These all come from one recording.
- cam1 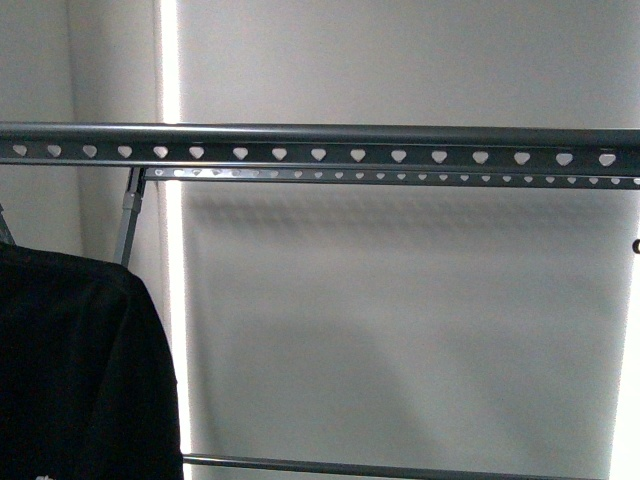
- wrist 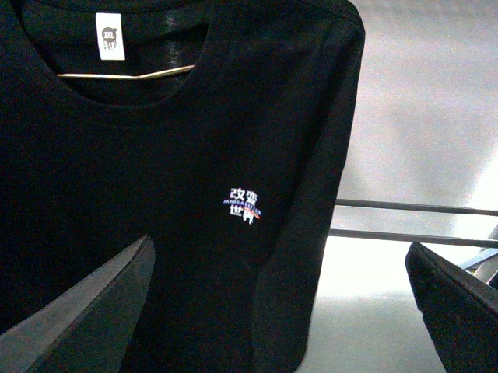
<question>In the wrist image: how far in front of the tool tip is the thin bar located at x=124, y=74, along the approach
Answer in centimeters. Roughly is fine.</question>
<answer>Approximately 17 centimetres</answer>
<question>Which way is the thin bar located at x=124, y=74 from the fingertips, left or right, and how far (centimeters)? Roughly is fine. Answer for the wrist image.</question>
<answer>Left 10 centimetres</answer>
